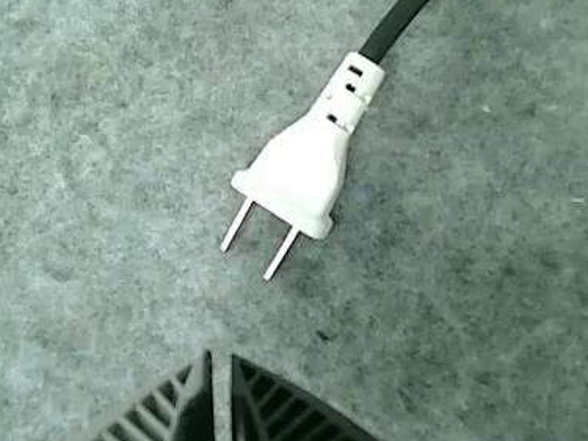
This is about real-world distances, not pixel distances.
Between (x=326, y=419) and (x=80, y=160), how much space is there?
8.5cm

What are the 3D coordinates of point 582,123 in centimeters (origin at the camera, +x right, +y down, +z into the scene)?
(5.6, -1.9, 14.2)

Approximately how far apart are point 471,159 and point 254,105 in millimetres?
46

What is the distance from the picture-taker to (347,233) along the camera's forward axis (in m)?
0.145

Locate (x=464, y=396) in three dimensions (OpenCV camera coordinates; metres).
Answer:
(0.033, 0.034, 0.138)

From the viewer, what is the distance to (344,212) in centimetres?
14.6

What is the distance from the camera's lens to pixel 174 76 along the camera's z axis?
0.157 m

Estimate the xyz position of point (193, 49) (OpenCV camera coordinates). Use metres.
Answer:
(-0.022, -0.037, 0.157)

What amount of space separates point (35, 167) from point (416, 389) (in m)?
0.095

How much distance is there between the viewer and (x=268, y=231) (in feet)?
0.483

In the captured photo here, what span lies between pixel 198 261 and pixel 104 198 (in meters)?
0.026

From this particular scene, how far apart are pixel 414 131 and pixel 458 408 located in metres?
0.056

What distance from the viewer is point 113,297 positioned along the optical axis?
0.494 feet

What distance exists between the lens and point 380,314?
0.142m

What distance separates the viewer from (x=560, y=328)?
137 mm

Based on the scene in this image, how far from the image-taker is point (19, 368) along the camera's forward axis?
0.498 feet

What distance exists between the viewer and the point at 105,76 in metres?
0.159

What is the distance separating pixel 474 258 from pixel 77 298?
8.3 cm
